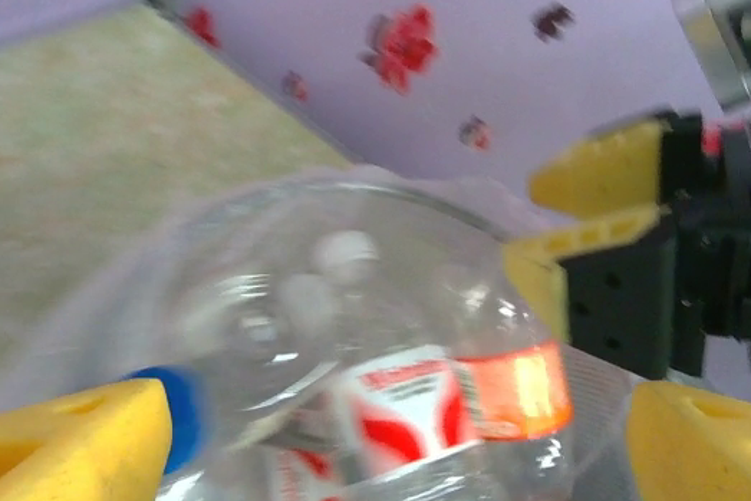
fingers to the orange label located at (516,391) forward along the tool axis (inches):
4.9
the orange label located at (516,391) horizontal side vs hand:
right
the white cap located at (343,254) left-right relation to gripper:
left
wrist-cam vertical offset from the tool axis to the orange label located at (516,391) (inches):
down: 5.6
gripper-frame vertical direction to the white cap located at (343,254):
down
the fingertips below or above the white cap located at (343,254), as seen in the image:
below
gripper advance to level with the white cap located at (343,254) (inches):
6.8
